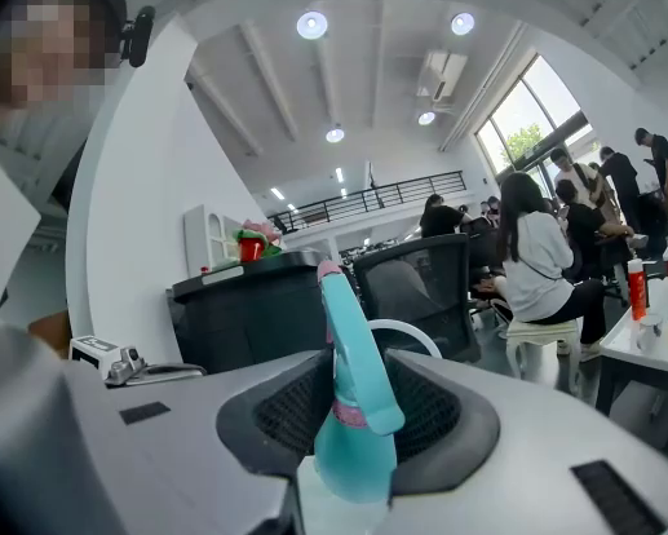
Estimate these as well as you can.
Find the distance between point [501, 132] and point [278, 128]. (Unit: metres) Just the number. 6.33
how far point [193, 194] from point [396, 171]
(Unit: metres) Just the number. 5.66
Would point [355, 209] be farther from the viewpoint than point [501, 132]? yes
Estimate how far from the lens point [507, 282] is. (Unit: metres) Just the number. 0.81
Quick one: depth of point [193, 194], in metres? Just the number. 1.84
